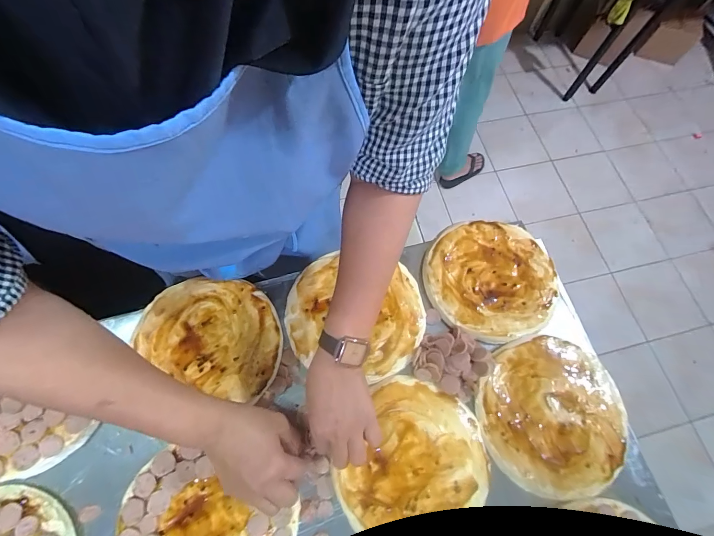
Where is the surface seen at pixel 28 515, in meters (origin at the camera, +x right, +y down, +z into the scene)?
(-0.376, 0.284, 0.367)

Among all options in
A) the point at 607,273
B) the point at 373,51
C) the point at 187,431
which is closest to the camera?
the point at 373,51

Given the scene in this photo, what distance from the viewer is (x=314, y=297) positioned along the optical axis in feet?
1.54

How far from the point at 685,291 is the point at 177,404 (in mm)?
2202

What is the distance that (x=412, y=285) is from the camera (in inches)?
19.15

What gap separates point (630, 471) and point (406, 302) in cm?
38.6

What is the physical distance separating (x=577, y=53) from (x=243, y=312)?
2.56 metres

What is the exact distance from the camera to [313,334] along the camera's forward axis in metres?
0.46

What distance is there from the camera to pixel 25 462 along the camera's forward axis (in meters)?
0.38

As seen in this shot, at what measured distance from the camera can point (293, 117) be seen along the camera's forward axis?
0.655 feet

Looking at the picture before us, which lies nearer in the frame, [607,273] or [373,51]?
[373,51]

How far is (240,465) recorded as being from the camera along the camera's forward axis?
321 millimetres

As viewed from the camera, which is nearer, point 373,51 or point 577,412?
point 373,51

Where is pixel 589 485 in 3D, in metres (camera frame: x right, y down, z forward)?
(0.300, 0.280, 0.412)

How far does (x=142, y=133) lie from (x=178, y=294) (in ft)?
1.23

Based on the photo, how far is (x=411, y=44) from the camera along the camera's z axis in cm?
19.9

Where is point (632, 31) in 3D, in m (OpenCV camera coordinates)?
(1.341, -1.150, 1.557)

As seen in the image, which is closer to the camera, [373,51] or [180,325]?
[373,51]

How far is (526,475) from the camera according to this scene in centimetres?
40.9

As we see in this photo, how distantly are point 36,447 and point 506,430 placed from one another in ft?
1.95

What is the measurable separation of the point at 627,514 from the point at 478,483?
0.19 m

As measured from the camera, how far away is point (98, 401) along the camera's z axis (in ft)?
0.91

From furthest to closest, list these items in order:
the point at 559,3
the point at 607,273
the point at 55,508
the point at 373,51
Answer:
the point at 559,3
the point at 607,273
the point at 55,508
the point at 373,51
